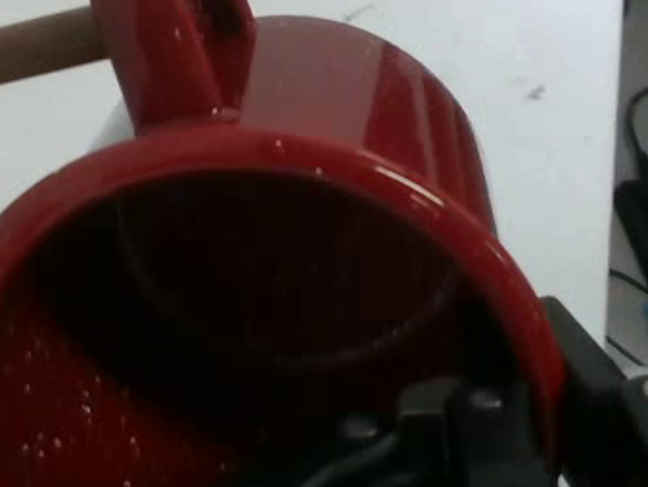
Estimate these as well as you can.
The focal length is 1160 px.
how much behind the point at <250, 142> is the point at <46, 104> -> ~37.4 cm
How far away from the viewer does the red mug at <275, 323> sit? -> ~23.5 cm
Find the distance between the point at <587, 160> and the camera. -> ~57.0 cm
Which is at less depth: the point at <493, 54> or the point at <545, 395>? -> the point at <545, 395>
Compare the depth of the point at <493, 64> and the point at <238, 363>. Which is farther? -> the point at <493, 64>
